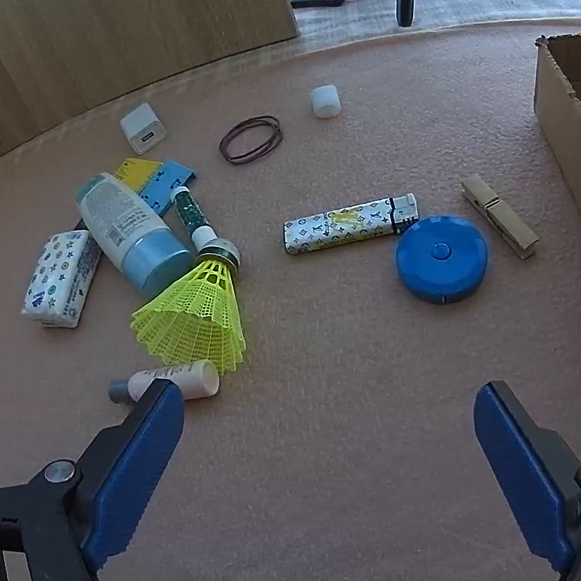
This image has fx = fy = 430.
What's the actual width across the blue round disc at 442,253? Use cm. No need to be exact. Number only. 5
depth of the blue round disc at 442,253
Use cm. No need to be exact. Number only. 22
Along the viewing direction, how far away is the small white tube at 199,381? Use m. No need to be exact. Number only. 0.22
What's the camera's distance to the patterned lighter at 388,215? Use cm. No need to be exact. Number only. 25
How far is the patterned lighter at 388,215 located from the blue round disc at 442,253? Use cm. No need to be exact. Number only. 4
